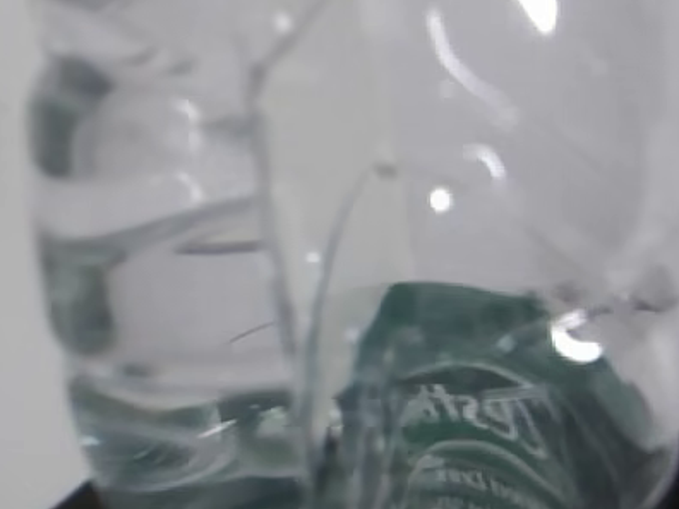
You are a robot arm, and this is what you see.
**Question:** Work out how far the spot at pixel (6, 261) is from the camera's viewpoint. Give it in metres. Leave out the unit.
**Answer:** 0.285

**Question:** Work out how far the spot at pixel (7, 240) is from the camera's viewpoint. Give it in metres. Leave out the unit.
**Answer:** 0.286

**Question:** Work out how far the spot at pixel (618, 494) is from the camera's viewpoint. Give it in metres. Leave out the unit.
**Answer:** 0.101

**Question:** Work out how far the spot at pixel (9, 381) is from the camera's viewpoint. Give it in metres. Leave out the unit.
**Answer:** 0.284

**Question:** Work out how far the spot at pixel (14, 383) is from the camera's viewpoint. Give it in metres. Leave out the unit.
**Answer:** 0.287

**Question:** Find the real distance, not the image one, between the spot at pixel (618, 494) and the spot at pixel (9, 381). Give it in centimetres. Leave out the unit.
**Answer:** 23.1

